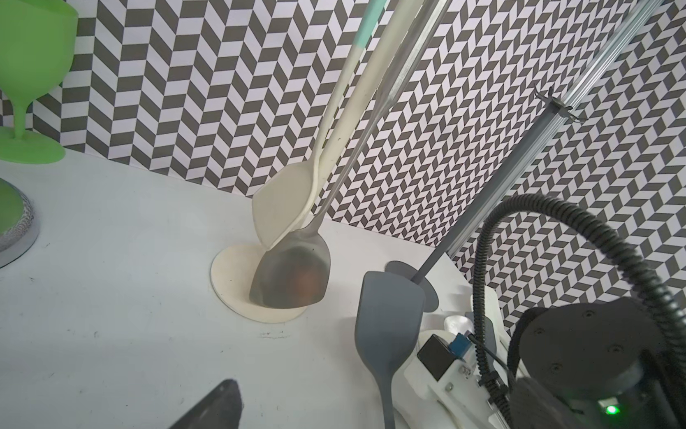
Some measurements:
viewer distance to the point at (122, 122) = 43.1 cm
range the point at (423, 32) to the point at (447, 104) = 40.5 cm
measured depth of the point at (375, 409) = 33.5 cm
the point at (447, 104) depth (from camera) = 60.8 cm
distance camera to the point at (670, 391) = 10.6 cm
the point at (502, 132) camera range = 70.9 cm
